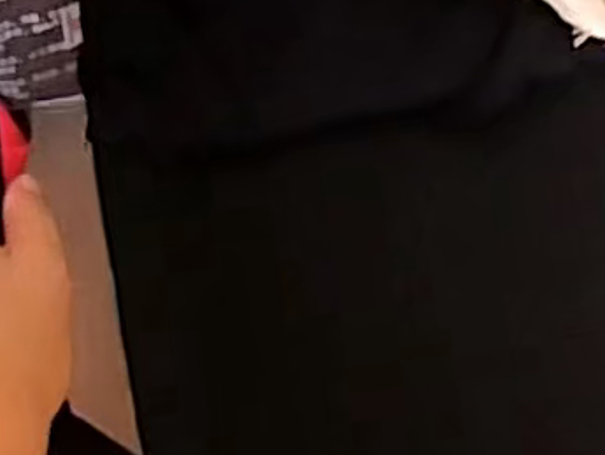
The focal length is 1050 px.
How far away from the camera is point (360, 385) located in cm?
58.9

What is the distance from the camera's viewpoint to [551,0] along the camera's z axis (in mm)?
552

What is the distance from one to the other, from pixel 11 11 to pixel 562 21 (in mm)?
573

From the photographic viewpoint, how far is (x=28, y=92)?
1.061 metres

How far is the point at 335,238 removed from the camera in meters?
0.593

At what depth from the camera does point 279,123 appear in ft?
1.940

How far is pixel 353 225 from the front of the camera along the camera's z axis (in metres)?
0.596

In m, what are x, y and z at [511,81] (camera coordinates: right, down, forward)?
(0.114, -0.080, 0.570)

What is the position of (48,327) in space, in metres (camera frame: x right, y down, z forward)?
(-0.082, 0.033, 0.353)

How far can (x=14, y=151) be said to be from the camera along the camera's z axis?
1073mm

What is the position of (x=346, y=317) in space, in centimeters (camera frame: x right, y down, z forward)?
(2.5, 5.0, 59.2)

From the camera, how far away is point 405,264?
60.4cm

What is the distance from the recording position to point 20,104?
108.1cm
